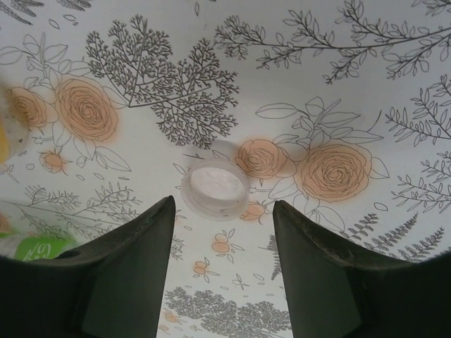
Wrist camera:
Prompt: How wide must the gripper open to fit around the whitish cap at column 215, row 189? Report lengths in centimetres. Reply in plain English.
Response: The width of the whitish cap at column 215, row 189 is 4.6 centimetres.

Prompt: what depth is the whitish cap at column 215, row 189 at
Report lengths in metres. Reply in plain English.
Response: The camera sees the whitish cap at column 215, row 189 at a depth of 0.176 metres.

